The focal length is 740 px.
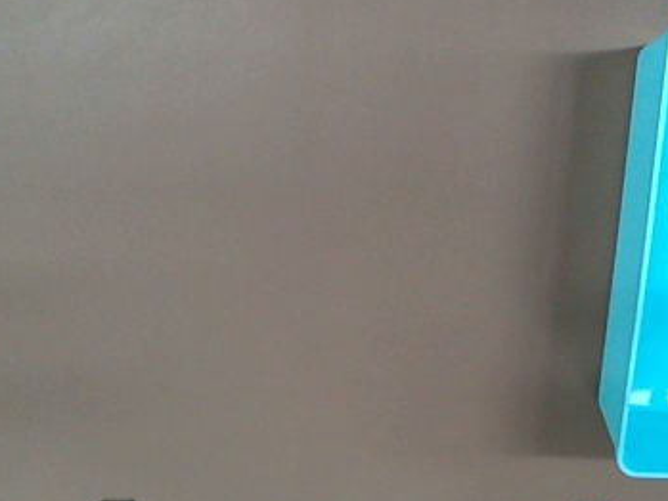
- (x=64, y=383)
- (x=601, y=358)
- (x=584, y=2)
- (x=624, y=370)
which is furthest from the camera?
(x=64, y=383)

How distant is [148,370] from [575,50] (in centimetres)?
43.7

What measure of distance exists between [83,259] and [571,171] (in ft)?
1.327

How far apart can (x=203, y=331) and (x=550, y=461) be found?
0.316m

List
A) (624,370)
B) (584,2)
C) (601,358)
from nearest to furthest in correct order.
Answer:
(624,370) < (584,2) < (601,358)

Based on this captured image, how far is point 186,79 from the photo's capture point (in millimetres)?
596

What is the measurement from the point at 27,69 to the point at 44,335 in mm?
218

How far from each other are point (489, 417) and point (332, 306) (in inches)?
6.45

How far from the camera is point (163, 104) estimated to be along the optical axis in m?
0.602

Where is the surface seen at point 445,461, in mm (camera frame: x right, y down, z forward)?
(97, 183, 633)

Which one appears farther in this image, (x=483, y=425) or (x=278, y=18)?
(x=483, y=425)

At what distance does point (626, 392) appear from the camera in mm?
496

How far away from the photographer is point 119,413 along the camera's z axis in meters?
0.657

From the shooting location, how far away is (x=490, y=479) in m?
0.631

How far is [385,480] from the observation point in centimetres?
64.2

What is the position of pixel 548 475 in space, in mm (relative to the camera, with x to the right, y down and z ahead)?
(186, 195, 625)

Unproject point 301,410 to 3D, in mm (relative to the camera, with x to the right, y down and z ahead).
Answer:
(-26, 136, 638)

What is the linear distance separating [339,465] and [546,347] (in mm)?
205

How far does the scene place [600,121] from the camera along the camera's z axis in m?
0.564

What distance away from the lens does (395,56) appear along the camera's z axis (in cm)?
57.4

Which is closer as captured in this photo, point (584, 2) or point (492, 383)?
point (584, 2)

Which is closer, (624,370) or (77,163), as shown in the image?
(624,370)

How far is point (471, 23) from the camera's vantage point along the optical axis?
56.2cm
